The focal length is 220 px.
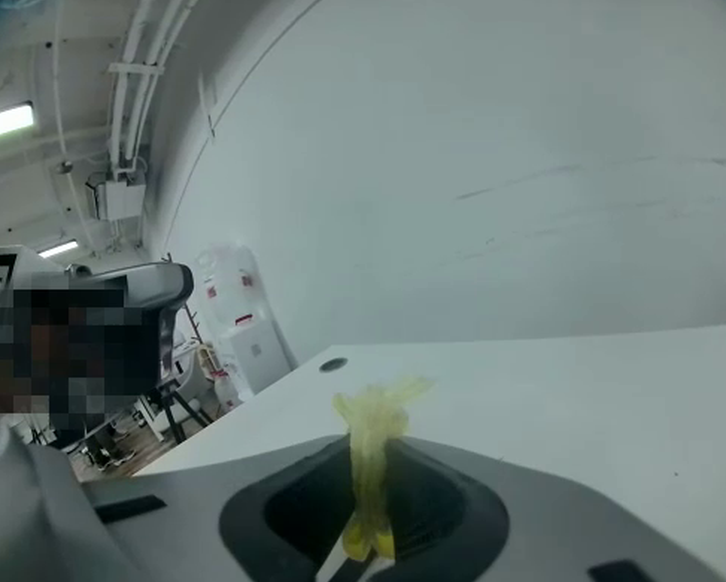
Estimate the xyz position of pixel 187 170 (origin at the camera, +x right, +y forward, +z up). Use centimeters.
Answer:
(-152.3, 162.1, 108.5)

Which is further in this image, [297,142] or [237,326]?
[237,326]

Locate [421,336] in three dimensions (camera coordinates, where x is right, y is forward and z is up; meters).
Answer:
(0.202, 0.755, -0.156)

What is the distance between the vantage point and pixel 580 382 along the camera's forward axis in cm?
19.2

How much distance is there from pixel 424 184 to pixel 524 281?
0.395 m

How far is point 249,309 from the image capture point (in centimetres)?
125.8

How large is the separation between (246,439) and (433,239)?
0.668m

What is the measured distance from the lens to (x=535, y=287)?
0.513 m

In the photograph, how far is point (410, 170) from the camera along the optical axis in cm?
64.7

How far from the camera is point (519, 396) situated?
0.219 meters

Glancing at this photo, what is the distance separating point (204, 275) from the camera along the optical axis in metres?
1.142

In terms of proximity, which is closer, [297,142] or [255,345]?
[297,142]

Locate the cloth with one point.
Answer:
(367, 440)

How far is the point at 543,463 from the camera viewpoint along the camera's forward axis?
12.6 centimetres

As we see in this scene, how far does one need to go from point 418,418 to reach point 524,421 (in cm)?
12.5

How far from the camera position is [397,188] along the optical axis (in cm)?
68.8

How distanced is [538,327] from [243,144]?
155.8cm

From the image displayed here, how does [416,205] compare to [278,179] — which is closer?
[416,205]
